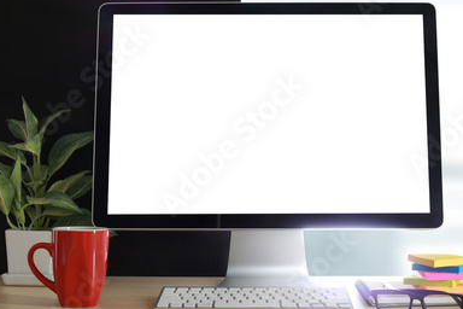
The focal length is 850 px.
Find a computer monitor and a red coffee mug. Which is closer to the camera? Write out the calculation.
Computer monitor: pixel (267, 123), depth ≈ 137.3 cm
Red coffee mug: pixel (75, 264), depth ≈ 122.2 cm
Compare the depths: 122.2 < 137.3
Closer: red coffee mug
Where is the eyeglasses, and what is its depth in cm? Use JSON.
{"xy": [427, 302], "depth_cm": 122.2}
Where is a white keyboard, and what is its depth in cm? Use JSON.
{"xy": [253, 299], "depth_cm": 121.8}
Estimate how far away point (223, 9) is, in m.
1.389
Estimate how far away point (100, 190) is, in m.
1.352
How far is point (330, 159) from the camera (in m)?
1.365
